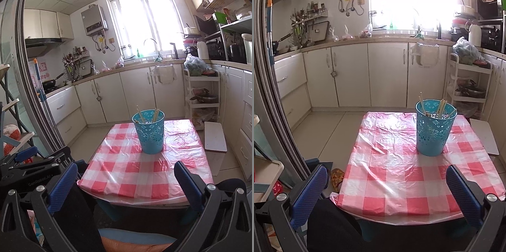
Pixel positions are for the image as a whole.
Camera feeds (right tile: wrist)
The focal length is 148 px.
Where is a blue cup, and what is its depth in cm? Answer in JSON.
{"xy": [434, 132], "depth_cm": 42.1}
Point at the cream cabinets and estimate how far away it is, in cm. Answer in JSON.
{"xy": [386, 74], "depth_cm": 136.1}
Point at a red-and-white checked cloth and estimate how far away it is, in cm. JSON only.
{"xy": [398, 156], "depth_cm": 49.4}
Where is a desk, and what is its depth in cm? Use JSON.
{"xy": [386, 184], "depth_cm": 39.5}
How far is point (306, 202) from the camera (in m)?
0.073
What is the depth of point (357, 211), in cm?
32.2
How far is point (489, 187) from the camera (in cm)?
34.1
